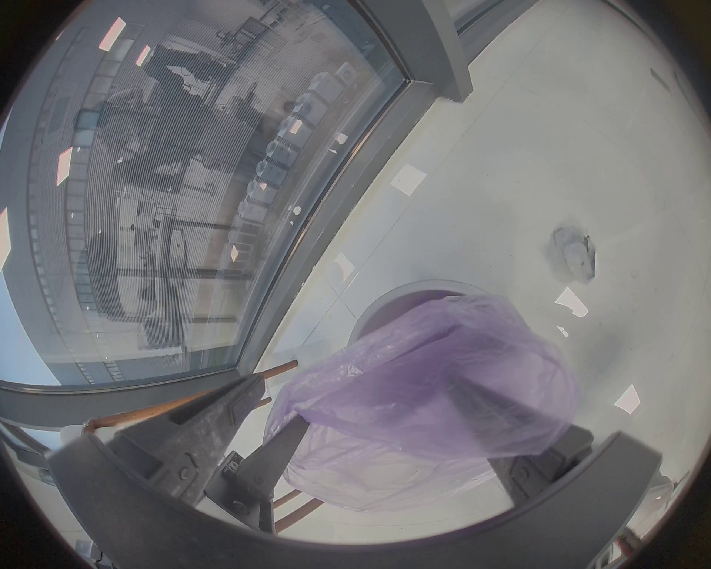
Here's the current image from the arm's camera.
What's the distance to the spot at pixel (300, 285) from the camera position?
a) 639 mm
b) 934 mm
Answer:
a) 639 mm
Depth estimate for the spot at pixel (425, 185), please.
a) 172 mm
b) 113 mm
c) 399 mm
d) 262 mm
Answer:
c) 399 mm
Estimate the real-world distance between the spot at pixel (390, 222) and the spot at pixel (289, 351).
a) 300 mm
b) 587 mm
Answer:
b) 587 mm
